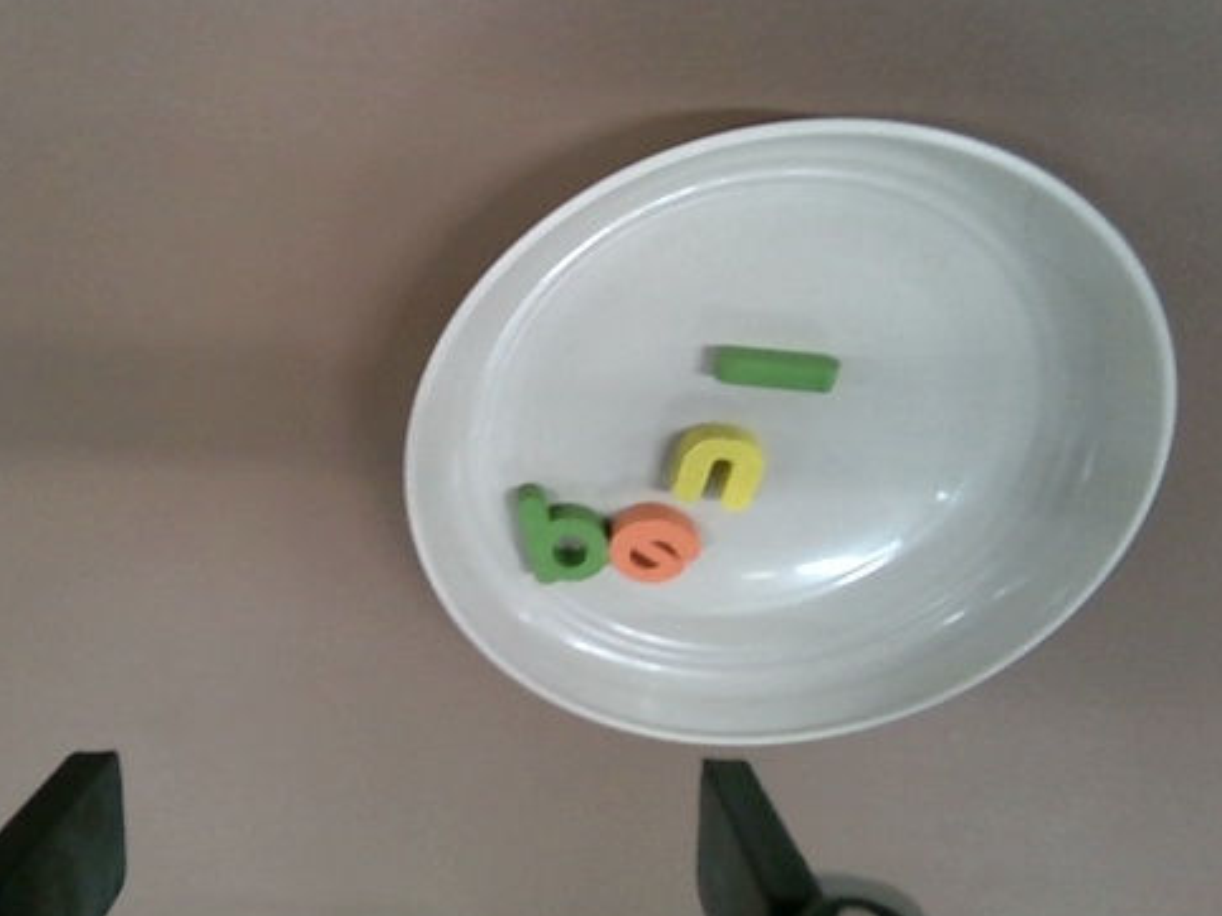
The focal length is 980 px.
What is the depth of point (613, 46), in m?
0.23
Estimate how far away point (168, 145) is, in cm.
24.3
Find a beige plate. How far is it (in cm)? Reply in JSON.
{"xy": [1033, 272], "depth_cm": 23.8}
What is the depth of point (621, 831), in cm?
37.4
